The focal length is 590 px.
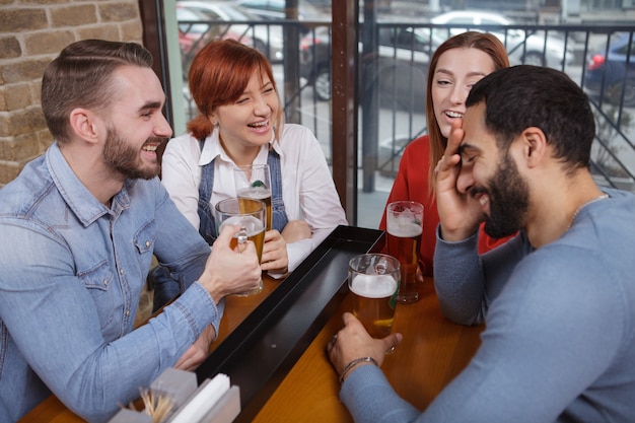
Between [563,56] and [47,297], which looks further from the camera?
[563,56]

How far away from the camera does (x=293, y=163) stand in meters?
2.10

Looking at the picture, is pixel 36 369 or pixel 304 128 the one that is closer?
pixel 36 369

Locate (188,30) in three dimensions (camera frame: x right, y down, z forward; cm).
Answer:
(-67, -94, 305)

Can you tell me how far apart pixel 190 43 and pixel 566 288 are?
8.79 feet

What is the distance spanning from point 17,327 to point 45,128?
1.43 meters

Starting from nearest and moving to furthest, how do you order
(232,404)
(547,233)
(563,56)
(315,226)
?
(232,404) < (547,233) < (315,226) < (563,56)

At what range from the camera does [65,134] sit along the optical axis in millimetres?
1306

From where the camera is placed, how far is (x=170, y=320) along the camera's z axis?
1.16 metres

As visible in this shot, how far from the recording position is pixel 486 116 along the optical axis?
41.2 inches

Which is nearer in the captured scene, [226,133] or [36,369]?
[36,369]

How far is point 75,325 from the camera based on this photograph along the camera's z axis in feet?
3.58

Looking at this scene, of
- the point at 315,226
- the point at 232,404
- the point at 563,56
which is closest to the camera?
the point at 232,404

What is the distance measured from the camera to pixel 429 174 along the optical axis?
69.3 inches

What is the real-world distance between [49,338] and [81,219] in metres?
0.29

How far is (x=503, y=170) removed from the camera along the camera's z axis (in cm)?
104

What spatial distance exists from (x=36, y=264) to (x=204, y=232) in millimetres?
930

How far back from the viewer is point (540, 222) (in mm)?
1070

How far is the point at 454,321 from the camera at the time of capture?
1277 millimetres

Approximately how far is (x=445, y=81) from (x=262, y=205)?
0.72 m

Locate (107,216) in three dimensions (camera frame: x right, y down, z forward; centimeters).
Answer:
(-49, 1, 136)

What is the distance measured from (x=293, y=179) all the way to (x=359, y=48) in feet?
2.93

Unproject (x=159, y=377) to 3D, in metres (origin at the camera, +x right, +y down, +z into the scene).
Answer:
(-0.20, 0.21, 0.73)
